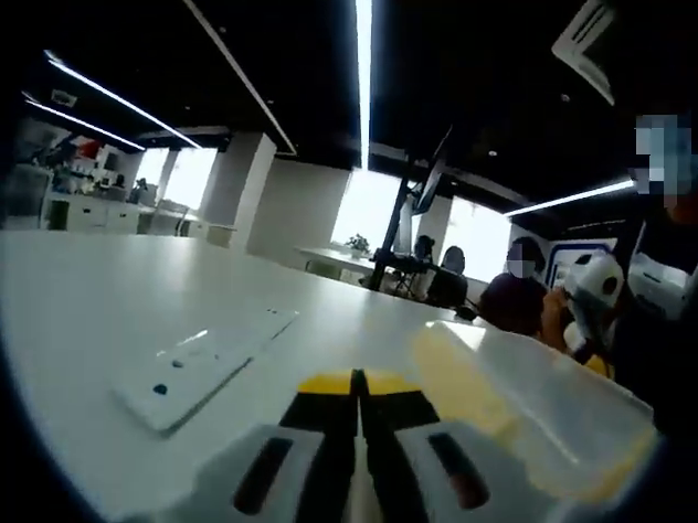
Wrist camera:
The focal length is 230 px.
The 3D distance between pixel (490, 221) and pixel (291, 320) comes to 19 feet.
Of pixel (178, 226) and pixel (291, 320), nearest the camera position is pixel (291, 320).
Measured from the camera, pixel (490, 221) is 16 feet away.
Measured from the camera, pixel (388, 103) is 9 feet away.
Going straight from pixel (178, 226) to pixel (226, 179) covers 7 feet.
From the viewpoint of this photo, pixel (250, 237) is 16 feet away.
